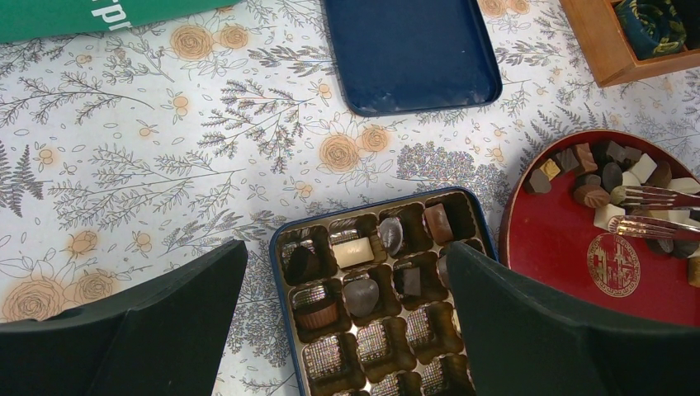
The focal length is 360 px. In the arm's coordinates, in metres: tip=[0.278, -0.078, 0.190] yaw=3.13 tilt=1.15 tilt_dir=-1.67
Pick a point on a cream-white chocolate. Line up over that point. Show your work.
Cream-white chocolate: at (353, 253)
Spot straight below the gripper: (310, 271)
Offset right in the image ≈ 0.038 m
Offset up in the image ≈ 0.016 m
Image right, in the arm's axes = (cos(yaw), sin(yaw)) = (cos(3.13), sin(3.13)) = (-1.000, 0.012)
Image up, in the arm's axes = (-sin(yaw), cos(yaw)) = (-0.012, -1.000)
Move = offset right × image right + offset up × image up = 0.038 × (-1.000, 0.012) + 0.016 × (-0.012, -1.000) = (-0.038, -0.016) m
New position = tip + move = (0.278, -0.078) + (-0.038, -0.016) = (0.240, -0.094) m
Length of the move = √((-0.038)² + (-0.016)²) = 0.041 m
Lined up to begin with (within 0.02 m)? 0.041 ≥ 0.02, so no
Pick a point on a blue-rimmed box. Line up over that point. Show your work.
Blue-rimmed box: at (390, 351)
Spot straight below the gripper: (310, 271)
Offset right in the image ≈ 0.075 m
Offset up in the image ≈ -0.066 m
Image right, in the arm's axes = (cos(yaw), sin(yaw)) = (cos(3.13), sin(3.13)) = (-1.000, 0.012)
Image up, in the arm's axes = (-sin(yaw), cos(yaw)) = (-0.012, -1.000)
Move = offset right × image right + offset up × image up = 0.075 × (-1.000, 0.012) + (-0.066) × (-0.012, -1.000) = (-0.074, 0.067) m
New position = tip + move = (0.278, -0.078) + (-0.074, 0.067) = (0.204, -0.011) m
Length of the move = √((-0.074)² + 0.067²) = 0.100 m
Lined up to begin with (within 0.02 m)? 0.100 ≥ 0.02, so no
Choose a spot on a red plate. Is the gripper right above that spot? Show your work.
Red plate: at (601, 266)
Spot straight below the gripper: (310, 271)
Offset right in the image ≈ 0.320 m
Offset up in the image ≈ 0.014 m
Image right, in the arm's axes = (cos(yaw), sin(yaw)) = (cos(3.13), sin(3.13)) = (-1.000, 0.012)
Image up, in the arm's axes = (-sin(yaw), cos(yaw)) = (-0.012, -1.000)
Move = offset right × image right + offset up × image up = 0.320 × (-1.000, 0.012) + 0.014 × (-0.012, -1.000) = (-0.320, -0.010) m
New position = tip + move = (0.278, -0.078) + (-0.320, -0.010) = (-0.042, -0.088) m
Length of the move = √((-0.320)² + (-0.010)²) = 0.320 m
Lined up (within 0.02 m)? 0.320 ≥ 0.02, so no
